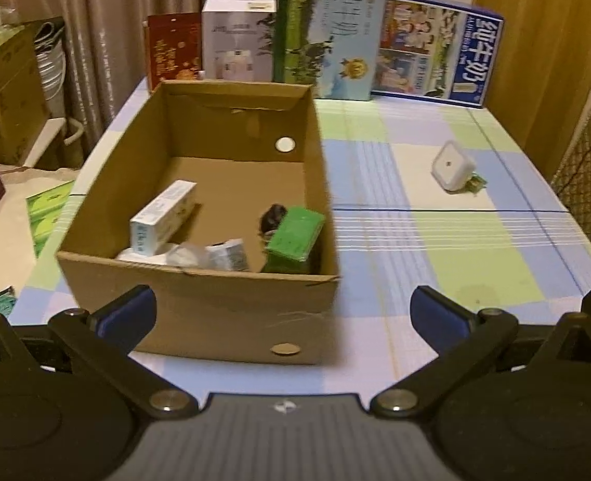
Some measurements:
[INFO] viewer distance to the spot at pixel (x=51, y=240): 43.7 cm
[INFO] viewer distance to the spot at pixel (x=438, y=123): 73.5 cm
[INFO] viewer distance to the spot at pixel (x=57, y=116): 140.9 cm
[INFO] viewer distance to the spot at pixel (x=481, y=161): 64.7 cm
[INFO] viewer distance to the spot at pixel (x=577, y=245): 50.2 cm
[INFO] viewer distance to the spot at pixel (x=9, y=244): 75.1 cm
